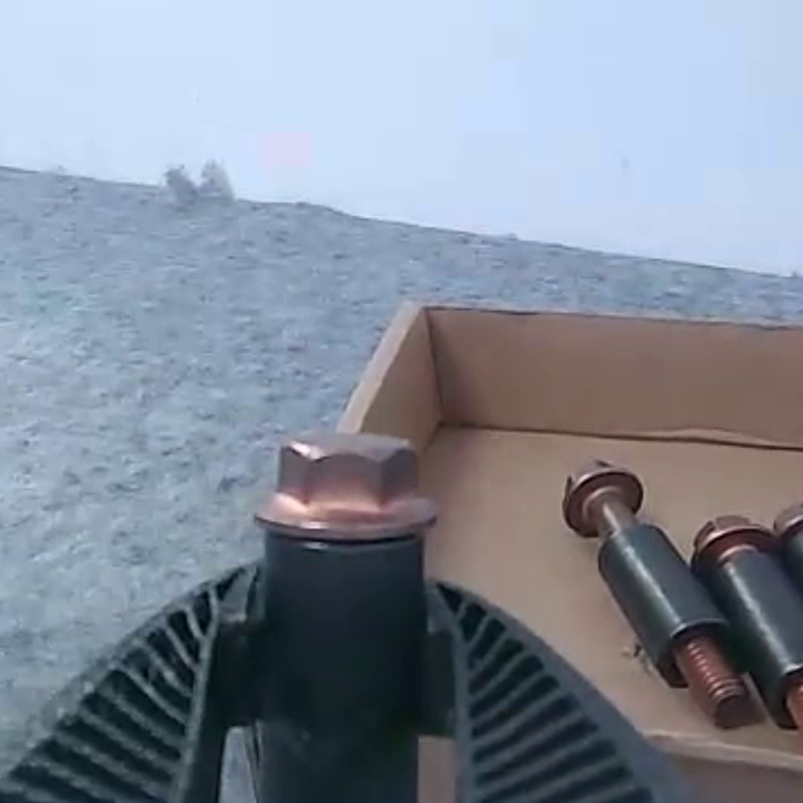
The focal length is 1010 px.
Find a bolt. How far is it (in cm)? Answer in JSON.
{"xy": [603, 495], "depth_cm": 25.1}
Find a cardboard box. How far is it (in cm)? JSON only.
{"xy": [754, 419], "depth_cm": 28.2}
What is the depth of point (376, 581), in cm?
11.2
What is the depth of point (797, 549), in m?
0.23
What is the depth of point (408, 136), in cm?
45.7
